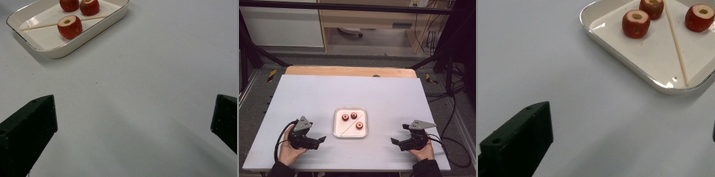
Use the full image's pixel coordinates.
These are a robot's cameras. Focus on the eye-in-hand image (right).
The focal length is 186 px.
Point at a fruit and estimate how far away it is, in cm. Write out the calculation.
Position in the image: (636, 23)
Opposite edges: (636, 9), (636, 38)
Size in pixels = 38 - 9 = 29 px
True size: about 3.1 cm
Depth = focal length * true size / size in pixels = 186 * 3.1 / 29 = 19.9 cm
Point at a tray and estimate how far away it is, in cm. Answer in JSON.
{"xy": [654, 55], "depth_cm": 19.4}
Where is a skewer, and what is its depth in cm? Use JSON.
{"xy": [677, 44], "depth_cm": 20.2}
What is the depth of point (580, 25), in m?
0.22
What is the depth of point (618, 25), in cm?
21.8
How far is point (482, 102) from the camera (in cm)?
16.0
